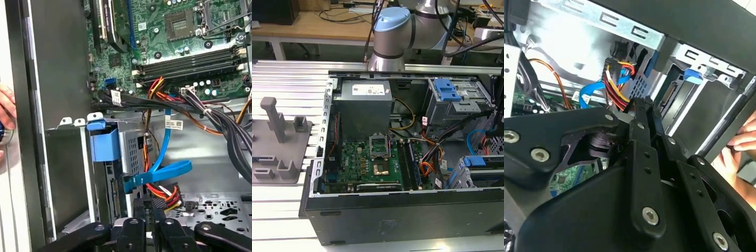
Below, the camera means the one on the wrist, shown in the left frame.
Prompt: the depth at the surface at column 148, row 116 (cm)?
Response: About 28.2 centimeters.

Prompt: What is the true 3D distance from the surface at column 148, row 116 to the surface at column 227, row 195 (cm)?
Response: About 17.2 centimeters.

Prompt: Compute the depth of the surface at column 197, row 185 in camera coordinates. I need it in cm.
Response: About 32.3 centimeters.

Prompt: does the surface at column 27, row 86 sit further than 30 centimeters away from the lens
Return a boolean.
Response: False

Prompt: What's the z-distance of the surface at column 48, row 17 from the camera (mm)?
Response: About 260 millimeters.

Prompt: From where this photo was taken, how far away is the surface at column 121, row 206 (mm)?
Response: About 208 millimeters.

